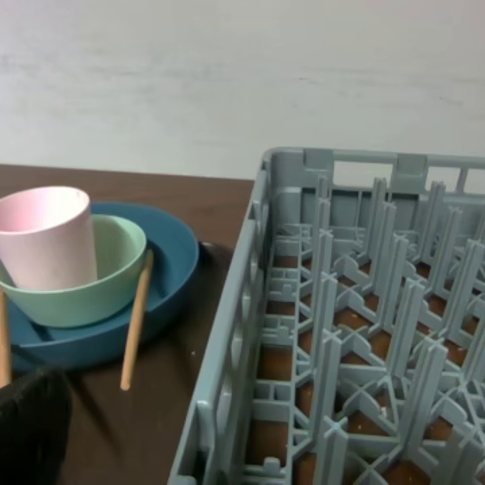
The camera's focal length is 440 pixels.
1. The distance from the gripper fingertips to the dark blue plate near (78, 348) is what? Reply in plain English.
My estimate: 9.0in.
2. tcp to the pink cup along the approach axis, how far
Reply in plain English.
Around 8.1in forward.
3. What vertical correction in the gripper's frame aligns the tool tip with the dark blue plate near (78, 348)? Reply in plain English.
It's 4.3in down in the gripper's frame.
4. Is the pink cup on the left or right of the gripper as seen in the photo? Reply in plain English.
Left.
